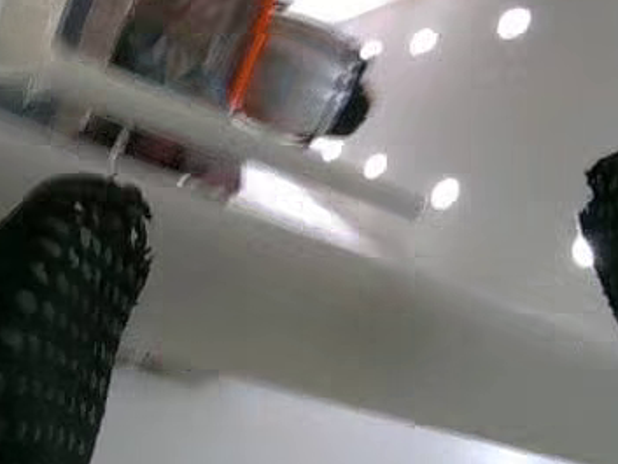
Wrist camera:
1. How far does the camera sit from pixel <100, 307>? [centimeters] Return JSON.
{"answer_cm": 8.2}
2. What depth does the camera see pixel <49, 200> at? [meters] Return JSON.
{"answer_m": 0.082}
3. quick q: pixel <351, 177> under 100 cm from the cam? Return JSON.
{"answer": true}
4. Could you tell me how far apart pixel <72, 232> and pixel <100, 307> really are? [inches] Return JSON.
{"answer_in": 0.4}
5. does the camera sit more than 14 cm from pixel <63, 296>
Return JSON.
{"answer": false}
